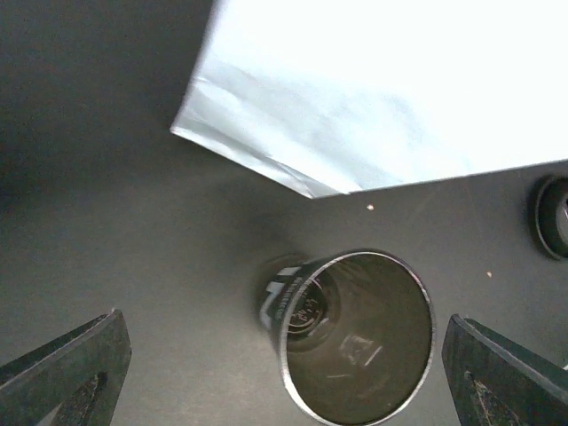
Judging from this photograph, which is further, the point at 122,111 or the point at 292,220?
the point at 292,220

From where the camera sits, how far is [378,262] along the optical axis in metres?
0.19

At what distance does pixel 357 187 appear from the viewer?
0.20m

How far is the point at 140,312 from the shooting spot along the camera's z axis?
22.4 cm

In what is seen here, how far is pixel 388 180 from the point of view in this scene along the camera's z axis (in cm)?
17.9

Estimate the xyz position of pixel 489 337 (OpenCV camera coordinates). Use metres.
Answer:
(0.046, 0.027, 0.077)

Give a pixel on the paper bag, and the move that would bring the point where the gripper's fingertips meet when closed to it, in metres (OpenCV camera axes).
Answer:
(373, 89), offset (0.030, -0.077, 0.024)

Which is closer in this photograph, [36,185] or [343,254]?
[343,254]

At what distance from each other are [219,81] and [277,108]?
0.089ft

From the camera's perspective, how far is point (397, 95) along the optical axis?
0.388 feet

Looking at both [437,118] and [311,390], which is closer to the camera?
[437,118]

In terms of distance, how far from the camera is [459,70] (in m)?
0.10

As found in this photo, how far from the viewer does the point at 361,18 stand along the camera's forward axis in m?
0.09

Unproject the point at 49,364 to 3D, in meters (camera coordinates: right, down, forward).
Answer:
(-0.045, 0.028, 0.065)

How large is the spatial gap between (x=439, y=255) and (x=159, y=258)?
0.23 meters

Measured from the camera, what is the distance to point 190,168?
23.9cm

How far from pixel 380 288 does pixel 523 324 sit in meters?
0.22

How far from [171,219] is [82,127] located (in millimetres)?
80

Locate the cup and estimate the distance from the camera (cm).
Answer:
[355,333], 23.6 cm
